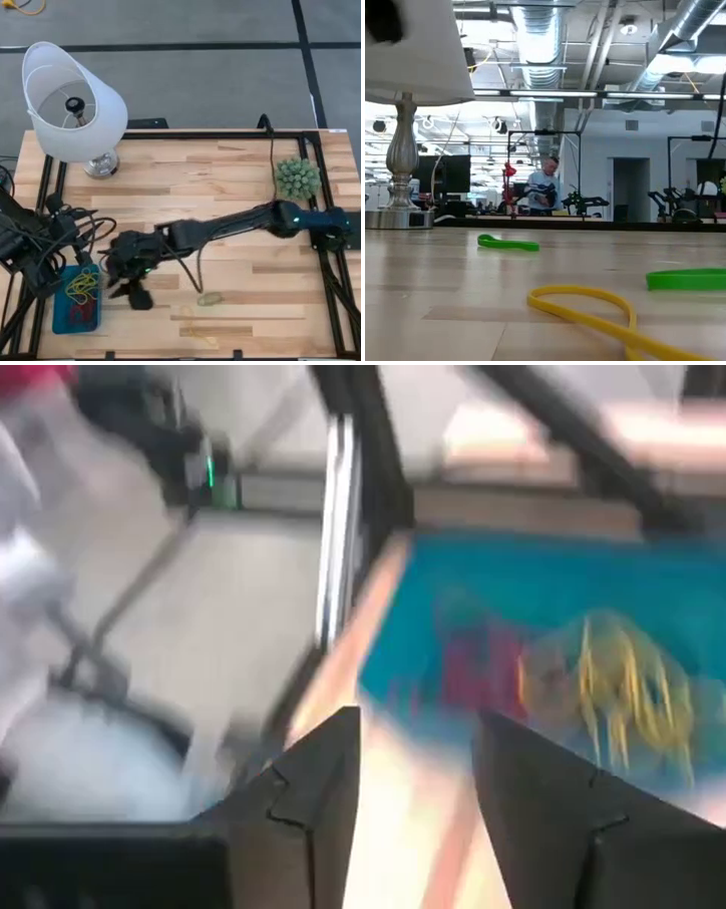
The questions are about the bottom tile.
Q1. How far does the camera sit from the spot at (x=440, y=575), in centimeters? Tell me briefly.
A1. The distance from the camera to the spot at (x=440, y=575) is 32.4 cm.

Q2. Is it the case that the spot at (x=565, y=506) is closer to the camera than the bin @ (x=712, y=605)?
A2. No.

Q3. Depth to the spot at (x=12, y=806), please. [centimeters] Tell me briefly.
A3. From the lens, the spot at (x=12, y=806) is about 69.4 cm away.

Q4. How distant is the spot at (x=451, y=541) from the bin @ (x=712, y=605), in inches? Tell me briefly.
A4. Taking depth into account, the bin @ (x=712, y=605) and the spot at (x=451, y=541) are 5.6 in apart.

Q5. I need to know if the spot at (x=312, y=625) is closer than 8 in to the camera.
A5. No.

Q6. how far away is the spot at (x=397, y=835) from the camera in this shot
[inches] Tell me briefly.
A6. Seen from the camera, the spot at (x=397, y=835) lies at a depth of 10.7 in.

